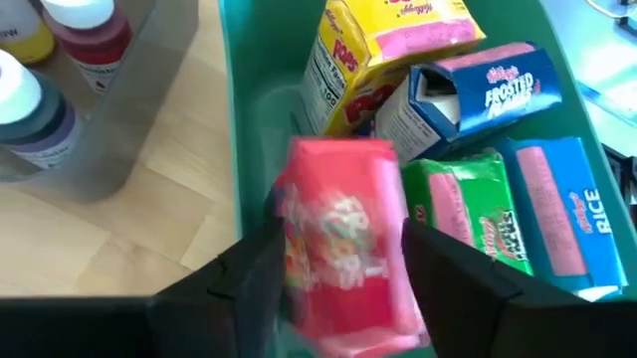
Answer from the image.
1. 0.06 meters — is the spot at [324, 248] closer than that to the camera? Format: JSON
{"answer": false}
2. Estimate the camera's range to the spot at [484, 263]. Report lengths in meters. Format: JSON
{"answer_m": 0.072}
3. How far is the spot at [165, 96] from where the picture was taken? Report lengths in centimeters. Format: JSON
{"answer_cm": 23.9}
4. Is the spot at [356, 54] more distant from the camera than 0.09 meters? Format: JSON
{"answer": true}
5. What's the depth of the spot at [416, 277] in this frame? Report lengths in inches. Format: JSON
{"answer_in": 3.7}
